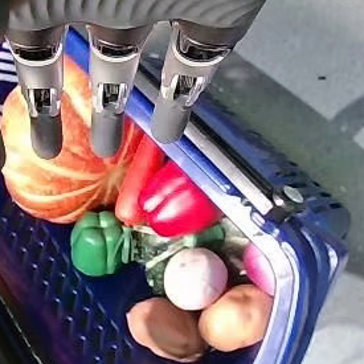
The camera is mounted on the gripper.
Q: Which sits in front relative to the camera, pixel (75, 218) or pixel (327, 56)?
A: Pixel (75, 218)
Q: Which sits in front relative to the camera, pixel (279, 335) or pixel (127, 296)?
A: Pixel (279, 335)
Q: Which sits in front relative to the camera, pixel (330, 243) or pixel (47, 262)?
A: Pixel (330, 243)
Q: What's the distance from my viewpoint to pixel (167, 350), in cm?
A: 46.2 cm
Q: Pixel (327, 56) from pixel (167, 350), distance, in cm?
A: 40.6 cm
